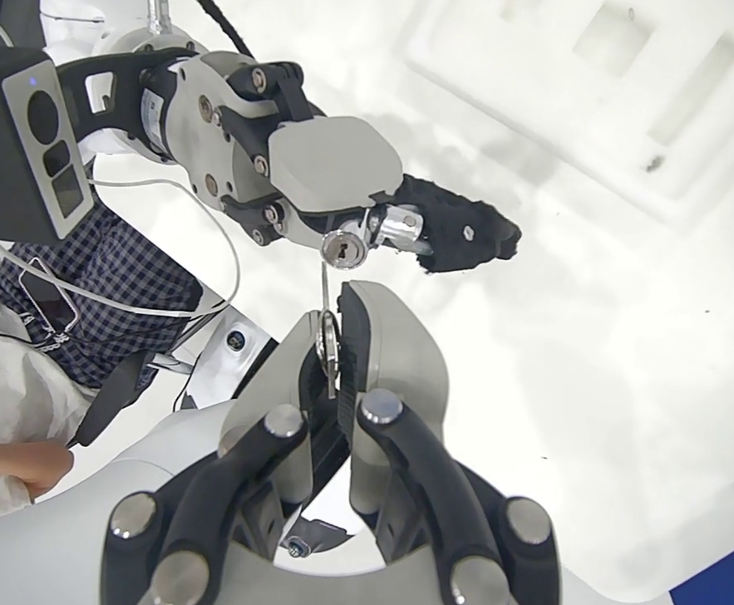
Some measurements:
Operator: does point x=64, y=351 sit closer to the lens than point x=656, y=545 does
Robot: no
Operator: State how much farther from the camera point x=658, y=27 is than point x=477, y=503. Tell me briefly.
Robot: 26.2 centimeters, approximately.
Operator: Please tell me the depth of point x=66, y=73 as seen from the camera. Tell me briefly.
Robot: Approximately 18.1 centimeters.
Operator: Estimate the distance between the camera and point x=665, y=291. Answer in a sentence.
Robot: The depth is 40.0 centimeters.
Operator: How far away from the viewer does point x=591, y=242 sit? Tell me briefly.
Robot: 41.4 centimeters or so.
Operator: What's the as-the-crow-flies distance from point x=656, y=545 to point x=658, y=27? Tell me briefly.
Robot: approx 54.9 centimeters
